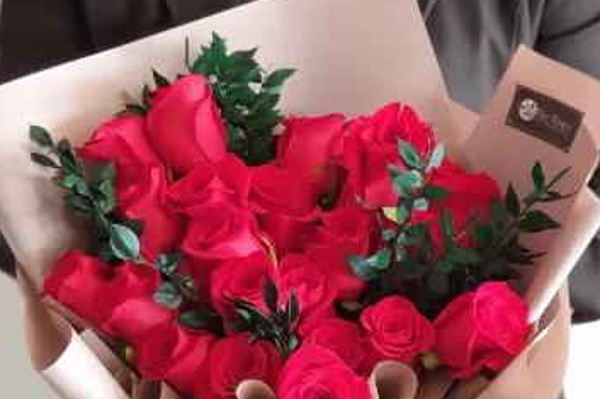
the bouquet at (x=291, y=279) camera depth: 111 centimetres
